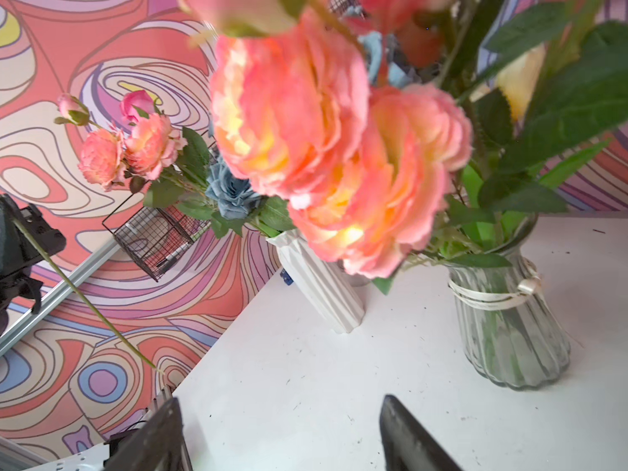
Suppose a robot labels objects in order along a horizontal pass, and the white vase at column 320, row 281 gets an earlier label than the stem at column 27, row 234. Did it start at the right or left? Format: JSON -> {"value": "right"}
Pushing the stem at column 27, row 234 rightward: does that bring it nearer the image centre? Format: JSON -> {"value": "yes"}
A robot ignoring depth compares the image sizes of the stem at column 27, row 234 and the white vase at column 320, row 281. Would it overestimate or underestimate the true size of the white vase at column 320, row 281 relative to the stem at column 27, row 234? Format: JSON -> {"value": "underestimate"}
